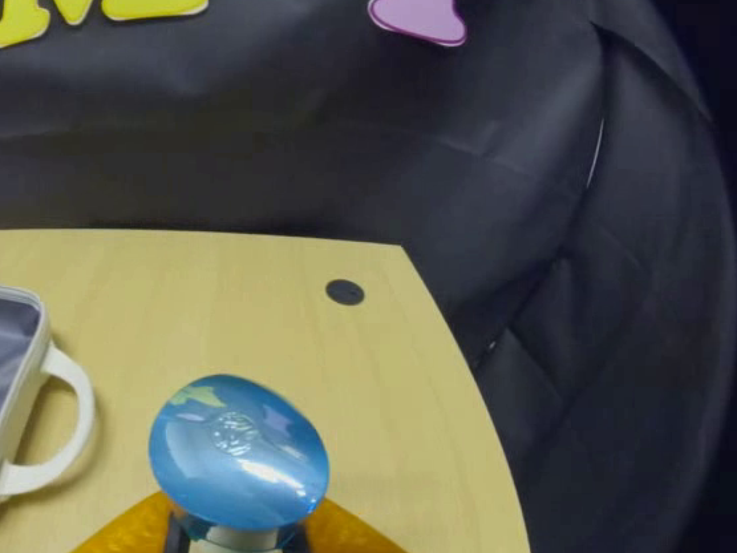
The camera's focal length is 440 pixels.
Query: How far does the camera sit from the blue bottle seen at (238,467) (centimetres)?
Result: 7.5 cm
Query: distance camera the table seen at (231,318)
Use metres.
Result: 0.506 m
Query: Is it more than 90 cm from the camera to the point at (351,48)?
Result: No
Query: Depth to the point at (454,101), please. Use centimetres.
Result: 65.4 cm
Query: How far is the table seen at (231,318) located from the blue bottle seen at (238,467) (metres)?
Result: 0.453 m
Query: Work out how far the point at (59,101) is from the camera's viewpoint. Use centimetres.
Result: 48.6 cm
